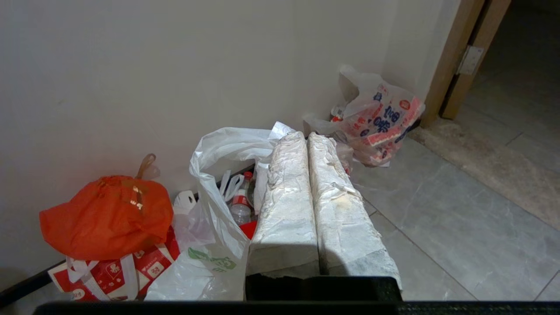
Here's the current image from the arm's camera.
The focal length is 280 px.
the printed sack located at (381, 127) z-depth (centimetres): 94.4
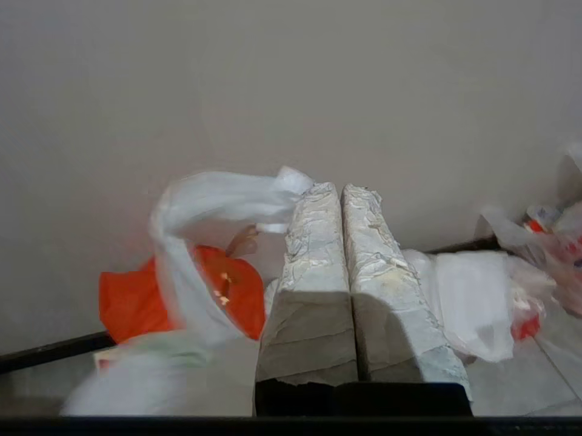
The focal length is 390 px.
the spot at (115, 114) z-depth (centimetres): 52.5
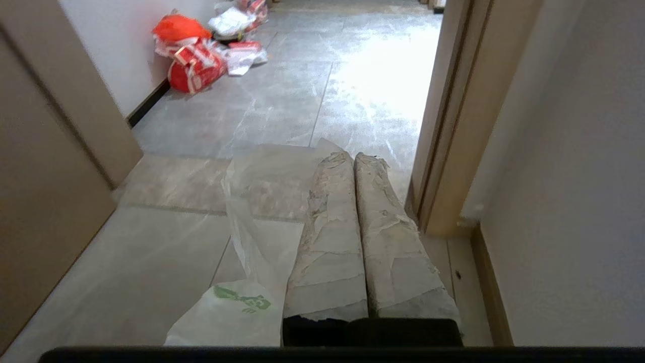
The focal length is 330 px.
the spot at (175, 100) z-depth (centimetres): 150.3
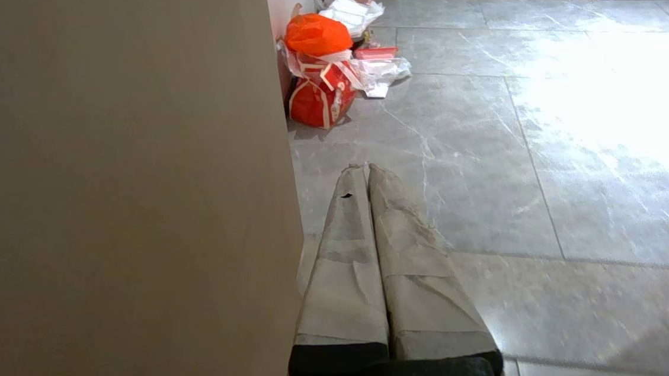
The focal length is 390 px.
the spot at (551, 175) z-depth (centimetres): 108.0
